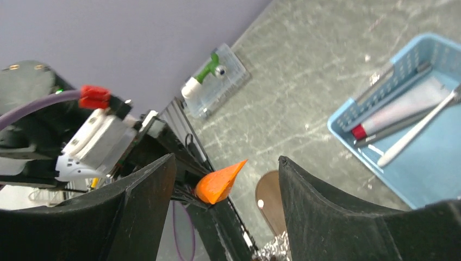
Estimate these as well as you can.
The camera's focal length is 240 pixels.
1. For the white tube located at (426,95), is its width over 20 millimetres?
Yes
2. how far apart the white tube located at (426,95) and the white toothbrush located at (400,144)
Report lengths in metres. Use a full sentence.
The real-world distance between the white tube located at (426,95) and the white toothbrush located at (400,144) is approximately 0.093 metres.
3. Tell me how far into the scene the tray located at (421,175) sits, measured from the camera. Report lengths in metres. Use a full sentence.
From the lens, the tray located at (421,175) is about 0.379 metres away.
